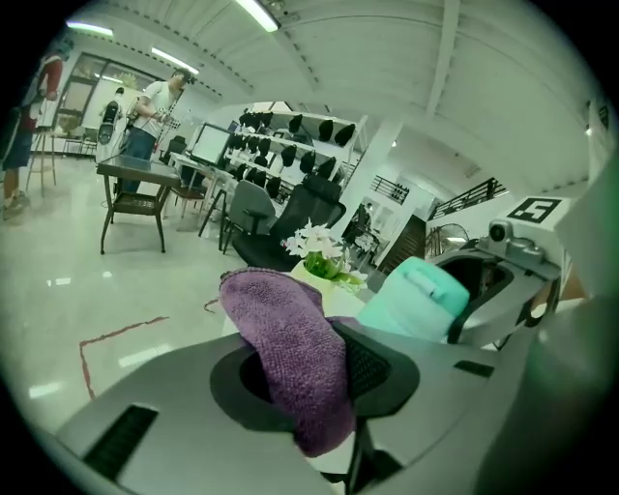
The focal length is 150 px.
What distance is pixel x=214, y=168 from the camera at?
153 centimeters
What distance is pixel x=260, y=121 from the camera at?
164 centimeters
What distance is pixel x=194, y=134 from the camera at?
131 centimeters
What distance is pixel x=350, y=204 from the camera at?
180 centimeters
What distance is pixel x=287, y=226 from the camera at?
129 centimeters
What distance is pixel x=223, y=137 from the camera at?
128 centimeters
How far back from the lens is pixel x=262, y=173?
165 centimeters
